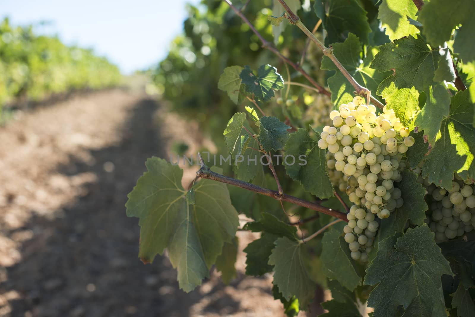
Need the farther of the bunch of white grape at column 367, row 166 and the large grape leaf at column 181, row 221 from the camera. large grape leaf
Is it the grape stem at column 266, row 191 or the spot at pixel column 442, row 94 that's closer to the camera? spot at pixel column 442, row 94
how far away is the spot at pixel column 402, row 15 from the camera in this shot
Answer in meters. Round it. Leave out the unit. 0.58
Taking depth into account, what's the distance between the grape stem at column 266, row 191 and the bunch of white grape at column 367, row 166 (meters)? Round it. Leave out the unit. 0.12
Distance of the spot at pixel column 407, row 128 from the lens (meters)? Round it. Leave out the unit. 0.57
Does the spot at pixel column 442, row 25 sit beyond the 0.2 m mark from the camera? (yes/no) yes
